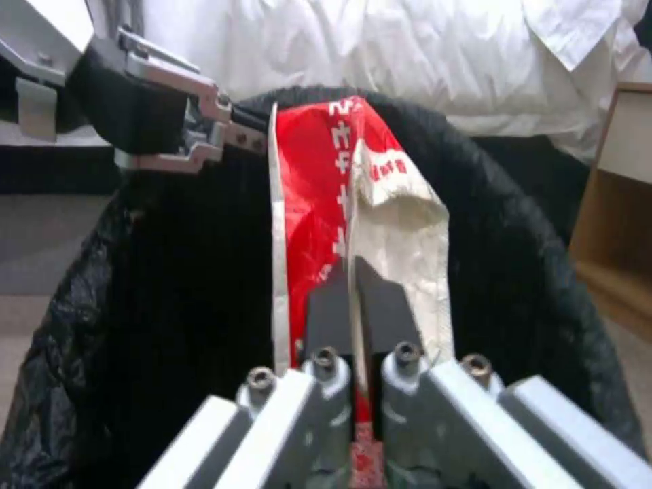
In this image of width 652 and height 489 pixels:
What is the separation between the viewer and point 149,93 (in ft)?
0.570

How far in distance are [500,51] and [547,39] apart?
4.13 inches

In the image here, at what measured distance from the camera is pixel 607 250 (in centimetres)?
98.7

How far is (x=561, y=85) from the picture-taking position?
763mm

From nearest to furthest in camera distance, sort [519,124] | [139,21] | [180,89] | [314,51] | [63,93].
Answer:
[63,93] < [180,89] < [139,21] < [314,51] < [519,124]

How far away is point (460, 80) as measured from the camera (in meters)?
0.711

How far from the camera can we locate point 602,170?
0.870 m

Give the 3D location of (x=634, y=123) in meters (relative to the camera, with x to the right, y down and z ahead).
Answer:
(0.740, -0.209, 0.800)

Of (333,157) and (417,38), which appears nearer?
(333,157)

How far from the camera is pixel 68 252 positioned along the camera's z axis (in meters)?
0.646

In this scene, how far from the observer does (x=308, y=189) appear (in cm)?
18.7

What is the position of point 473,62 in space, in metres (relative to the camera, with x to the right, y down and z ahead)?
(0.313, -0.285, 0.711)

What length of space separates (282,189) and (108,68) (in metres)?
0.097

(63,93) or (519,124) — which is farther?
(519,124)

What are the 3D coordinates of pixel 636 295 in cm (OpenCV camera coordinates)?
(78.1, 10.5, 83.6)

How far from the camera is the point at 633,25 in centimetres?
94.8

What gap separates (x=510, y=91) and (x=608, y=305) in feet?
1.691

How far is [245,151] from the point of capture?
23.3cm

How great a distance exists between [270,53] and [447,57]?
36.8 cm

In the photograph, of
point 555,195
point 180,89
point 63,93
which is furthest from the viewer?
point 555,195

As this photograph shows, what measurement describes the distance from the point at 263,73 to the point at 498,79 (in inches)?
20.35

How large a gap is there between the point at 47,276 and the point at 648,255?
5.242 feet

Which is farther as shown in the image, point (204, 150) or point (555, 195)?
point (555, 195)
